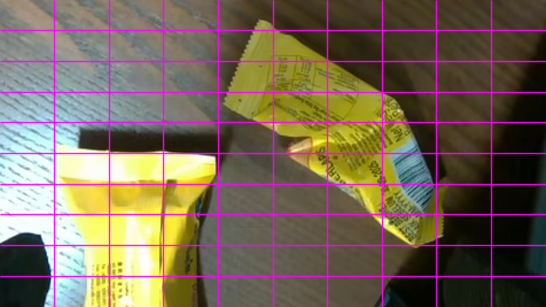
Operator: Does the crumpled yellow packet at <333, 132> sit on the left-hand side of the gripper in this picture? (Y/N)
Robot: N.
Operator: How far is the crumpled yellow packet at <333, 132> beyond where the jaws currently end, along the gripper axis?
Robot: 8.2 centimeters.
